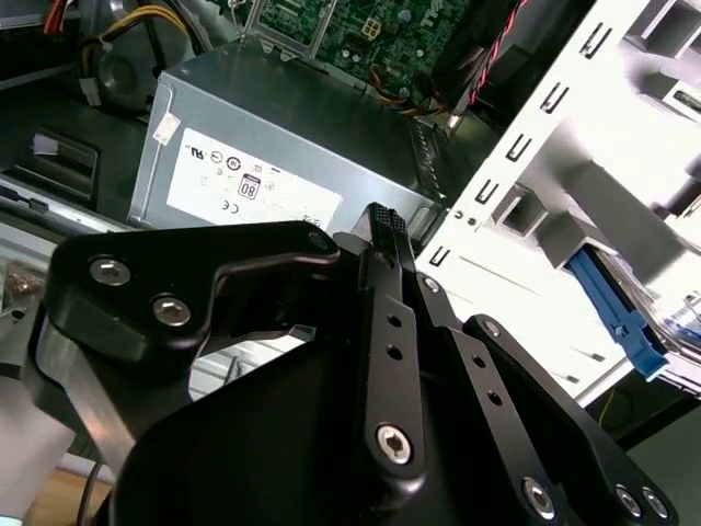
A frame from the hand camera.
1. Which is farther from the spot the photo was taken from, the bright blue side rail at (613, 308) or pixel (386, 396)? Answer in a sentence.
Looking at the bright blue side rail at (613, 308) and pixel (386, 396), the one further back is the bright blue side rail at (613, 308).
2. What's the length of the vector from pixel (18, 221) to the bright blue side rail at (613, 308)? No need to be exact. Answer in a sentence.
The bright blue side rail at (613, 308) lies at a distance from pixel (18, 221) of about 14 inches.
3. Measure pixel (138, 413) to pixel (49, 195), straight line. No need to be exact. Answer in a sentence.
The straight-line distance between pixel (138, 413) and pixel (49, 195) is 8 inches.
